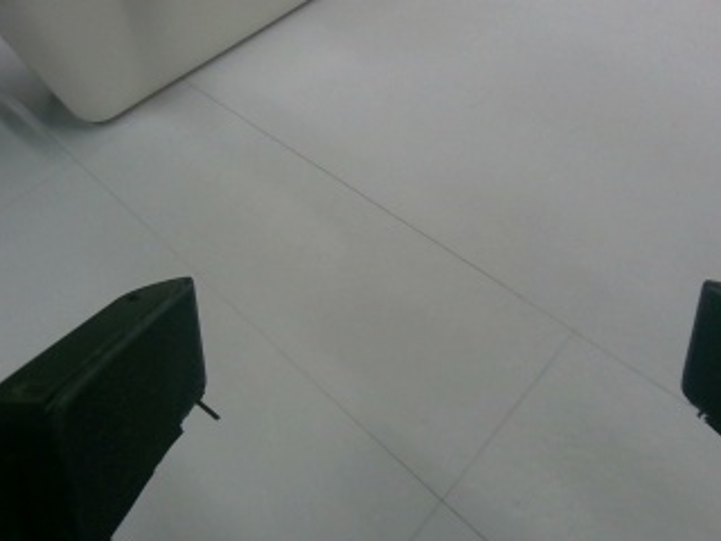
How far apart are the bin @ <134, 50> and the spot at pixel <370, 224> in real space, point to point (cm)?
20.3 centimetres
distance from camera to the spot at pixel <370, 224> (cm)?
26.6 centimetres
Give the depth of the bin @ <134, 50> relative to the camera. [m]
0.328 metres
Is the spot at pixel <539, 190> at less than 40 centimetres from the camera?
Yes
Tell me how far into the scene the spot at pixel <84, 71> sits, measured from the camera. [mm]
317 millimetres
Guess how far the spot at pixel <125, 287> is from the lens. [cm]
27.0 centimetres
